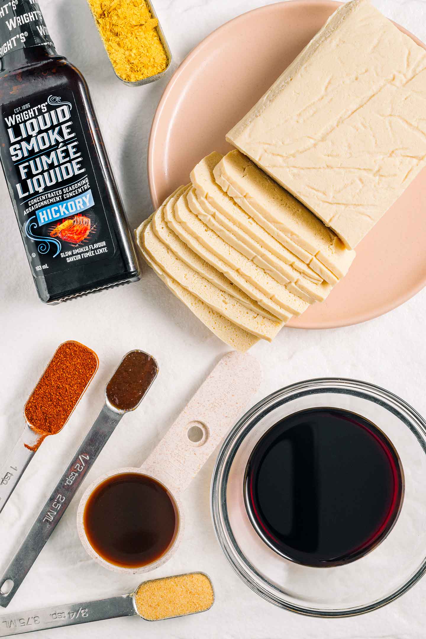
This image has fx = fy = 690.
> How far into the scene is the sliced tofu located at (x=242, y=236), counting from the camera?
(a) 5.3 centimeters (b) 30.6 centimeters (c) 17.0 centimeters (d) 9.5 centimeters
b
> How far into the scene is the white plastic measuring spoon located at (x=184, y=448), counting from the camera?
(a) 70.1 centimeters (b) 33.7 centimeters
b
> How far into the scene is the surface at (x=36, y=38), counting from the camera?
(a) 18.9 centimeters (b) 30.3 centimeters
b
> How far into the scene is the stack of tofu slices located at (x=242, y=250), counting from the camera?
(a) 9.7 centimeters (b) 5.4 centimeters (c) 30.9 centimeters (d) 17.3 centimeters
c
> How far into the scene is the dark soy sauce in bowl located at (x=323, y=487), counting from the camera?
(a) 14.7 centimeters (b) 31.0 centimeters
b
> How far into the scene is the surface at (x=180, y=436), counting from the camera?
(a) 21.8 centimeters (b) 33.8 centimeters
b
